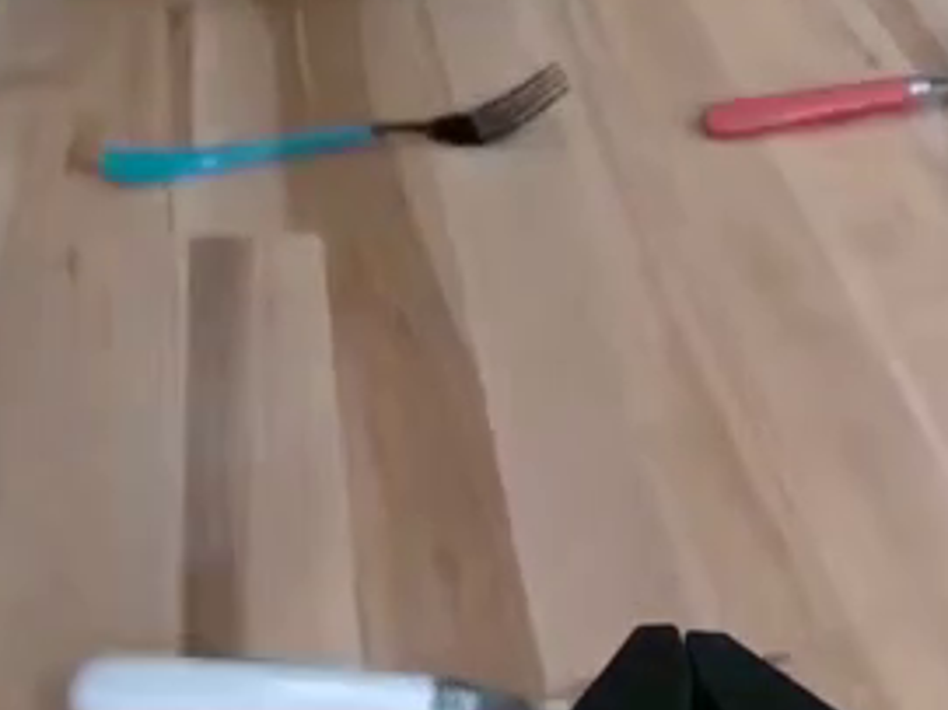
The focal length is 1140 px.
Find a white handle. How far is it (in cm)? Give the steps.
Position in the image: (159, 690)
Edges: (71, 694), (432, 694)
Size in pixels = 432 - 71 = 361 px
Physical size: about 8.3 cm
Depth = focal length * physical size / size in pixels = 1140 * 8.3 / 361 = 26.2 cm
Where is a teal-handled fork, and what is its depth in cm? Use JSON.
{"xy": [134, 166], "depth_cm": 40.4}
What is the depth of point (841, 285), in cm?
40.4
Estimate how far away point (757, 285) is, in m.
0.40
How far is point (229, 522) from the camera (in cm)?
30.8
